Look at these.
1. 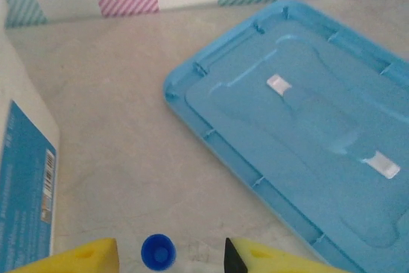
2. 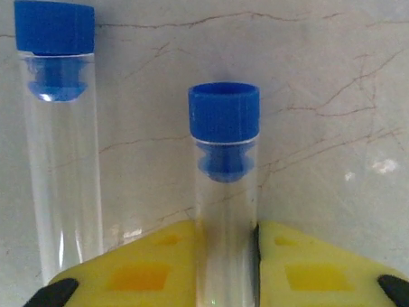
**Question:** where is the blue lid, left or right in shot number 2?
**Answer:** left

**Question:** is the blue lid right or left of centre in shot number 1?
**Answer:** right

